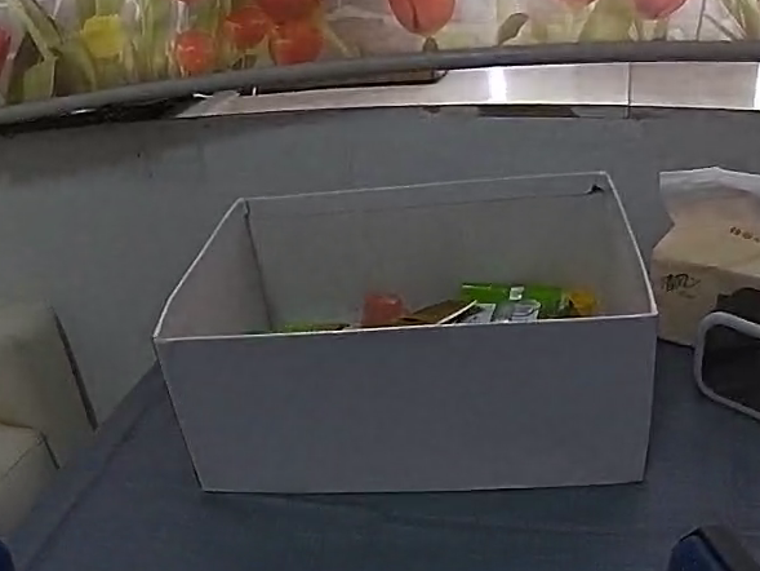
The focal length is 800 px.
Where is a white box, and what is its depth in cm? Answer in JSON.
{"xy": [408, 408], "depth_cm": 44.7}
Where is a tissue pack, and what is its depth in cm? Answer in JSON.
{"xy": [737, 228], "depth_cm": 51.8}
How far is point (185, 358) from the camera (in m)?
0.454
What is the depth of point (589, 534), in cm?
42.5
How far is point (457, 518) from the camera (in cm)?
45.5
